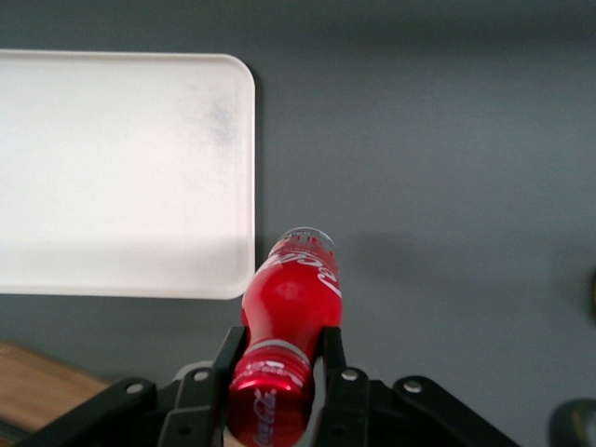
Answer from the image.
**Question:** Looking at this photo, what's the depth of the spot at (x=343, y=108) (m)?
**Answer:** 0.400 m.

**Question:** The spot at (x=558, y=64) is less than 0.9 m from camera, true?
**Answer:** Yes.

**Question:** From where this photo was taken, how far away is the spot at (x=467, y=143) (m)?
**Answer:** 0.407 m.

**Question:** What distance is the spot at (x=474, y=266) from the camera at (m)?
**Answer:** 0.429 m.

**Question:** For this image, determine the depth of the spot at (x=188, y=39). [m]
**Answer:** 0.388 m.

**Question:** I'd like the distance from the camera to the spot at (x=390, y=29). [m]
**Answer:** 0.388 m.

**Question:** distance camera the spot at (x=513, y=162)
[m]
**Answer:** 0.410 m.

